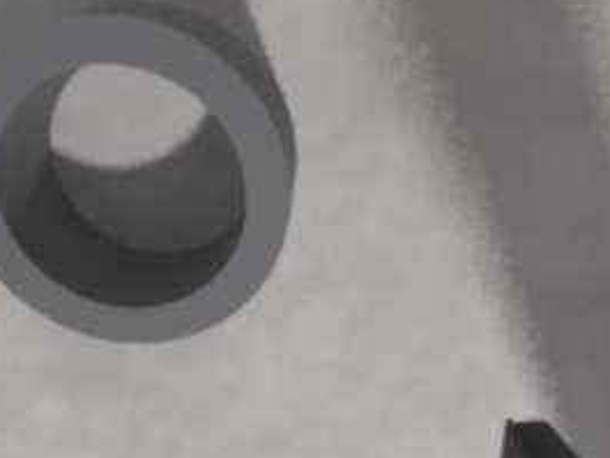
Prompt: From where the camera is, is the point at <35, 187> the more distant one compared to the point at <189, 44>?
Response: Yes.

Prompt: Please report the distance between the lens and the point at <208, 314>.
Response: I'd say 22.7 cm.

Prompt: Could you estimate how far the point at <166, 173> is from the camera?
Response: 26.1 cm.

